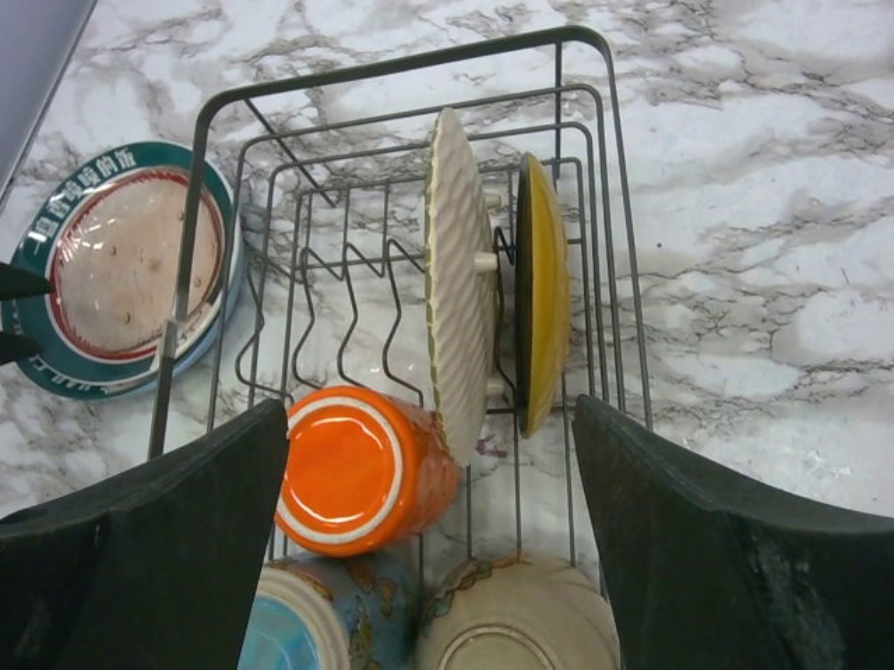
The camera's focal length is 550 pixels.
TCP lateral offset to the blue-rimmed plate at (104, 236): 11.0 inches to the left
remaining stroke from the fingertips to the blue-rimmed plate at (104, 236): 10.8 inches
end effector lateral offset to the orange mug at (370, 478): 1.2 inches to the left
tool tip to the orange mug at (370, 478) along axis: 1.4 inches
